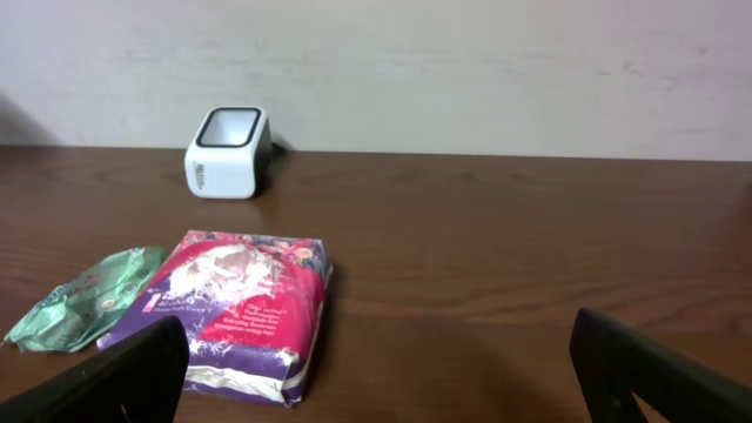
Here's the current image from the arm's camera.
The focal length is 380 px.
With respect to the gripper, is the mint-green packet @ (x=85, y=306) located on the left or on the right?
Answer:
Left
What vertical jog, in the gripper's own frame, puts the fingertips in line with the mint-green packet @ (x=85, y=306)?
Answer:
Down by 0.116 m
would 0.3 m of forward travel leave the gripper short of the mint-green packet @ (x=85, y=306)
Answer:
No
